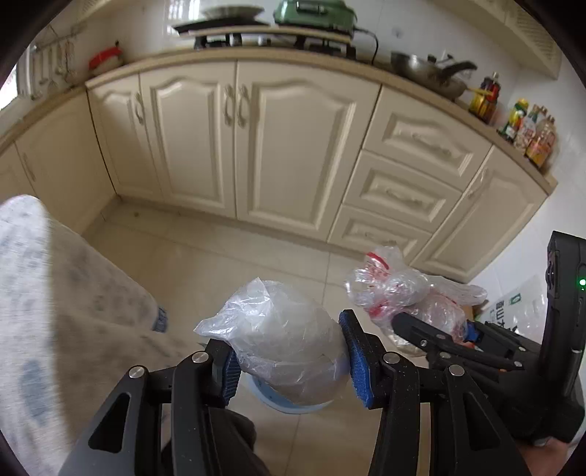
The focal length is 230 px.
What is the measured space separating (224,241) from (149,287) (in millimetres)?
397

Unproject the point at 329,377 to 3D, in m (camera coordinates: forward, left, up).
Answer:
(0.094, -0.016, -0.053)

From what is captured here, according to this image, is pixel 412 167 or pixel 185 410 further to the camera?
pixel 412 167

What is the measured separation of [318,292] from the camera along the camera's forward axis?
3.145 ft

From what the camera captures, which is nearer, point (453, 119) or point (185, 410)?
point (185, 410)

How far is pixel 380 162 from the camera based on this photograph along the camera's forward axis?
0.748 metres

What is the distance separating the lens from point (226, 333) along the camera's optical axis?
3.79 inches

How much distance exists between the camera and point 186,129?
30.31 inches

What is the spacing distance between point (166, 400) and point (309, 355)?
0.062 m

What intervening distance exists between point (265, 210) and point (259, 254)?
0.208 m

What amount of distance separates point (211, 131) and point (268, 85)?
0.987 ft

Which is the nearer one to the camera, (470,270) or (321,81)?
(321,81)

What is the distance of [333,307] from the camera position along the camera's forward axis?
0.930m

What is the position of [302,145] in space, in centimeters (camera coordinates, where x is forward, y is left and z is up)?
(76.9, -2.8, 40.5)

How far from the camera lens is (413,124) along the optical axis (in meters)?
0.595

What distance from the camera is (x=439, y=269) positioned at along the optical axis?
1.095m

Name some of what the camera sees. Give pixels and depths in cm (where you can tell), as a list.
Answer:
- light blue bin (291, 407)
- marbled cloth (55, 311)
- whitish crumpled plastic bag (286, 337): 9.4 cm

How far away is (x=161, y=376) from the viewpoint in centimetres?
7.0
